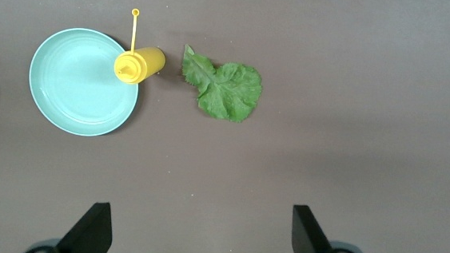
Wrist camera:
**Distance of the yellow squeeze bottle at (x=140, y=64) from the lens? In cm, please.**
43.1 centimeters

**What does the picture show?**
A turquoise plate, a yellow squeeze bottle and a green leaf lie on a plain grey-brown surface, with two dark gripper fingers at the bottom edge.

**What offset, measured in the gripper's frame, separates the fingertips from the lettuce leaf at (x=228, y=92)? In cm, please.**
2.1 centimeters to the right, 2.5 centimeters up and 41.9 centimeters forward

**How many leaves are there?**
There is one leaf.

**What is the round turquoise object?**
It is a plate.

